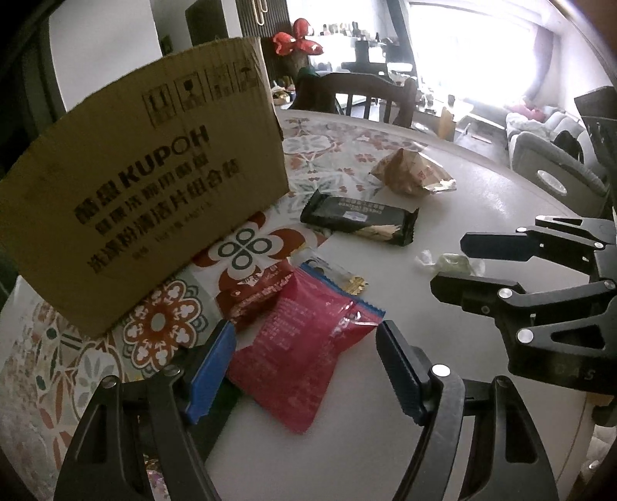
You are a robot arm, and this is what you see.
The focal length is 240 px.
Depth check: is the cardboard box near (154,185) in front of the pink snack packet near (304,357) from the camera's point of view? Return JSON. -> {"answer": false}
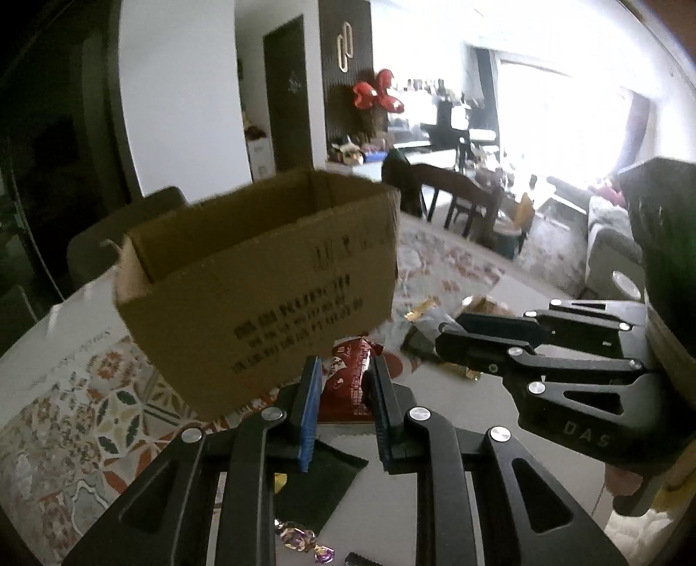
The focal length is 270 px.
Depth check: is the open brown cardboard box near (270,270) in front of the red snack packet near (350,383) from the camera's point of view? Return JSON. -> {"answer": false}
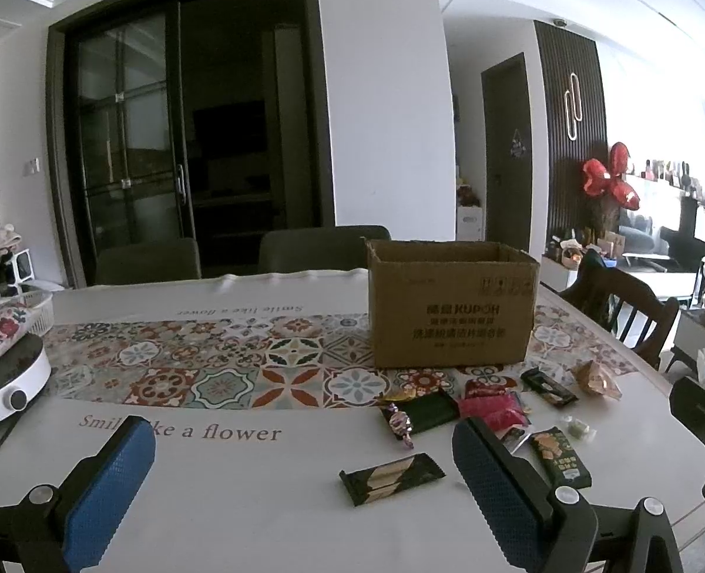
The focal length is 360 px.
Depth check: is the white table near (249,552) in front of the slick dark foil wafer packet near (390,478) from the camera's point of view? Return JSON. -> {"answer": true}
